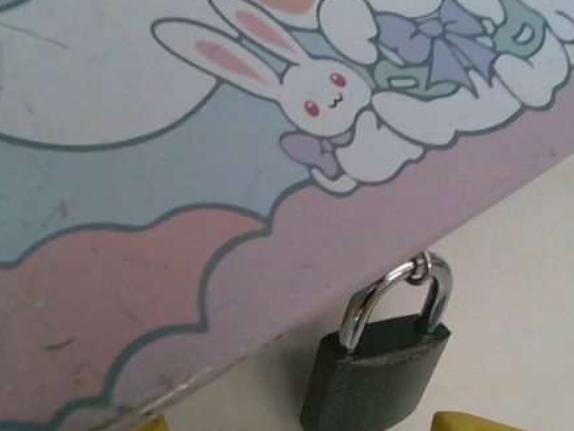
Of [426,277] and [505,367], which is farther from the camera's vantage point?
[505,367]

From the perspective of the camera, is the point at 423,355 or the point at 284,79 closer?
the point at 284,79

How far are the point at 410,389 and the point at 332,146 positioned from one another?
72mm

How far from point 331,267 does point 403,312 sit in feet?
0.284

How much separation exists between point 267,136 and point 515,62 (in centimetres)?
4.9

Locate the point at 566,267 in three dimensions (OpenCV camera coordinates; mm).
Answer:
(98, 18, 178)

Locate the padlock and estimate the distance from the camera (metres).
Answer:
(376, 377), 0.111 metres

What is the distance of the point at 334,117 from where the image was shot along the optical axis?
0.246 feet

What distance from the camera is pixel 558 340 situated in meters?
0.165

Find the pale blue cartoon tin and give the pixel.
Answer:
[133,130]

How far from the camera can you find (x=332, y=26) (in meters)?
0.079

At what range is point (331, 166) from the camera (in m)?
0.073

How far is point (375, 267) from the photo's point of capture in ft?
0.234

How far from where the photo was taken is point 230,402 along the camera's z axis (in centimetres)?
12.4

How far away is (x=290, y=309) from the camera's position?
0.066m

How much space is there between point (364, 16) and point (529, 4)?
0.036 metres

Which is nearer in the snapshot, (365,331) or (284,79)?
(284,79)

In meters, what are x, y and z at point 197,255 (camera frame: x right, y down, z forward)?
(-0.011, 0.005, 0.064)

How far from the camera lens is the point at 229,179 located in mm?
67
